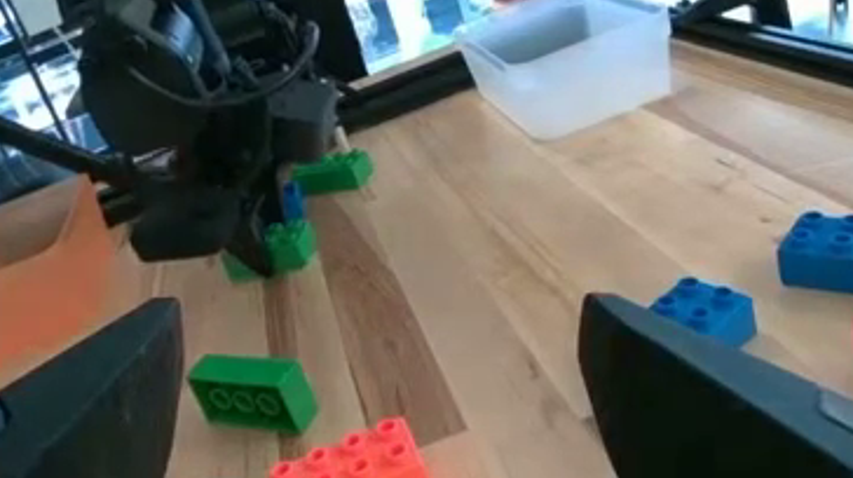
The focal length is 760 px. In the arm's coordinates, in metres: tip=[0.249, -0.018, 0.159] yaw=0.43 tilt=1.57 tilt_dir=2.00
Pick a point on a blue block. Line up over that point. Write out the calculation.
Blue block: at (851, 254)
Where the gripper would land: below the picture
Error right in the picture ≈ 0.181 m
Error up in the picture ≈ 0.201 m
Picture right, in the arm's axes = (cos(yaw), sin(yaw)) = (cos(0.43), sin(0.43)) = (0.909, 0.417)
Picture up, in the arm's axes = (-sin(yaw), cos(yaw)) = (-0.417, 0.909)
Move = error right · picture right + error up · picture up = 0.181 · (0.909, 0.417) + 0.201 · (-0.417, 0.909) = (0.081, 0.258) m
New position = tip + move = (0.249, -0.018) + (0.081, 0.258) = (0.330, 0.240) m
Length of the move = √(0.081² + 0.258²) = 0.270 m
Lined up to begin with (within 0.02 m)? 0.270 ≥ 0.02, so no
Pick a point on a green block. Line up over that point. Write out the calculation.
Green block: at (251, 392)
Where the gripper would land: below the picture
Error right in the picture ≈ -0.097 m
Error up in the picture ≈ 0.229 m
Picture right, in the arm's axes = (cos(yaw), sin(yaw)) = (cos(0.43), sin(0.43)) = (0.909, 0.417)
Picture up, in the arm's axes = (-sin(yaw), cos(yaw)) = (-0.417, 0.909)
Move = error right · picture right + error up · picture up = -0.097 · (0.909, 0.417) + 0.229 · (-0.417, 0.909) = (-0.184, 0.168) m
New position = tip + move = (0.249, -0.018) + (-0.184, 0.168) = (0.065, 0.150) m
Length of the move = √((-0.184)² + 0.168²) = 0.249 m
Lined up to begin with (within 0.02 m)? 0.249 ≥ 0.02, so no
